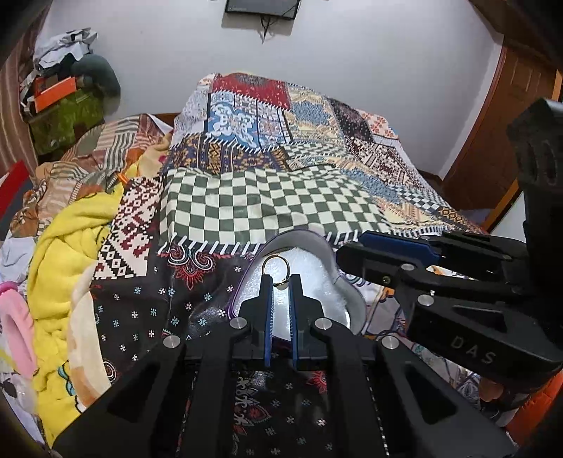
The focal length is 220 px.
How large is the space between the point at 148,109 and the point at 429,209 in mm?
1610

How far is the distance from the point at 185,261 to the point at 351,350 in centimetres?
14.0

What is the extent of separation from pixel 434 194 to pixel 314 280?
1.841ft

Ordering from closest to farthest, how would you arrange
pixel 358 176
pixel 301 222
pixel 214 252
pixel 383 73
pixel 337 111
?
1. pixel 214 252
2. pixel 301 222
3. pixel 358 176
4. pixel 337 111
5. pixel 383 73

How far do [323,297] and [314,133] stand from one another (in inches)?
18.55

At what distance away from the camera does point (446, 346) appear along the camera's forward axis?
0.05 meters

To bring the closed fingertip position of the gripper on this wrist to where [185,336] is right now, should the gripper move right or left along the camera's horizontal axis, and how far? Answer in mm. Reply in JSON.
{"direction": "left", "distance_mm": 69}

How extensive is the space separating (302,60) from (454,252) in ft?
4.64

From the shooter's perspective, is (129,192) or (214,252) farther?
(129,192)

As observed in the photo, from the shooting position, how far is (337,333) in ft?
0.24

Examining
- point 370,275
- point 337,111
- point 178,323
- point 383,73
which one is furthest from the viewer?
point 383,73

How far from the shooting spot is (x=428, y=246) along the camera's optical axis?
0.364ft

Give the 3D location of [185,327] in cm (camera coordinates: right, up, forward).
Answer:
(-7.0, -7.3, 13.4)

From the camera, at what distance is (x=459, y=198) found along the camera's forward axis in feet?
5.05

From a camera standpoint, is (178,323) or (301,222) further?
(301,222)

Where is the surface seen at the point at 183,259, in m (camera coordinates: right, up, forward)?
(-0.079, -0.026, 0.159)

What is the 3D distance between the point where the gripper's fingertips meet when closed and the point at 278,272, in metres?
0.03

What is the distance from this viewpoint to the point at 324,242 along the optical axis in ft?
0.59

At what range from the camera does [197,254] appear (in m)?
0.17

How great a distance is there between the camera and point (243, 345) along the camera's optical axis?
7.0cm

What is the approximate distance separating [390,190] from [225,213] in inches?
11.33

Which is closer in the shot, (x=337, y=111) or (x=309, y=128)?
(x=309, y=128)

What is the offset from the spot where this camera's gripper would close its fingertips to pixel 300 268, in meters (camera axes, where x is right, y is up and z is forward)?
(0.015, 0.001, 0.041)

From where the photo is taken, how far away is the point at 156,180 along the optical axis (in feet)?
0.81

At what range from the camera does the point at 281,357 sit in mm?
140

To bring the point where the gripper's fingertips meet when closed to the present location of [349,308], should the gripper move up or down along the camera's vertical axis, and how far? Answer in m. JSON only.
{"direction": "down", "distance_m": 0.029}

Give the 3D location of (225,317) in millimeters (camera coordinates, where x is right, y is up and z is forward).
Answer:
(-44, -69, 151)
